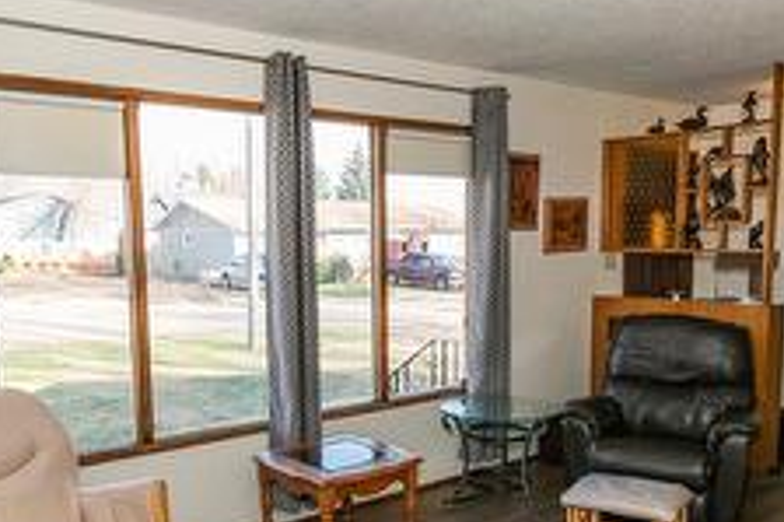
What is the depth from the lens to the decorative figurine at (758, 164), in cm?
553.9
